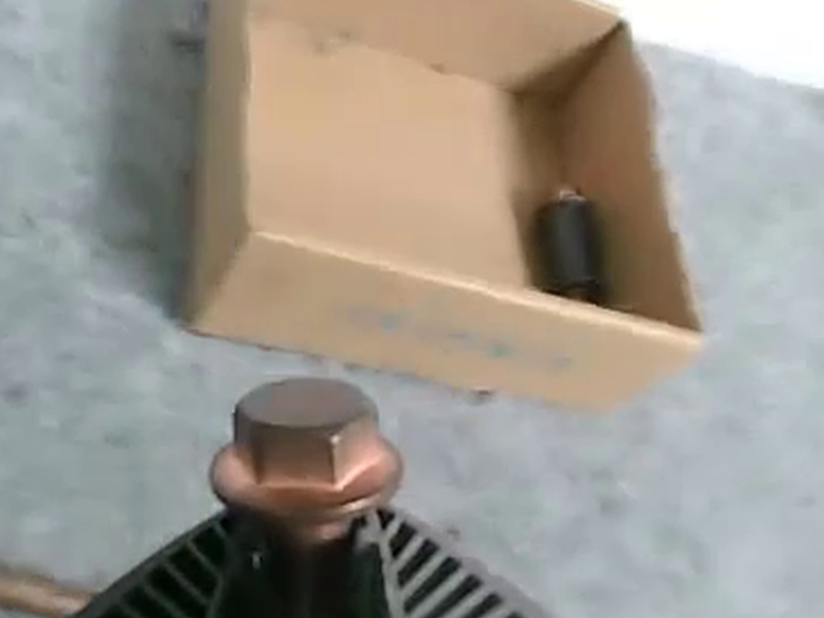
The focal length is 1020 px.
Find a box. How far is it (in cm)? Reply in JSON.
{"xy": [412, 93], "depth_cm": 39.5}
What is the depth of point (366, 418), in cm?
11.7
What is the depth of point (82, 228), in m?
0.306
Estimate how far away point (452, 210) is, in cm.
37.2
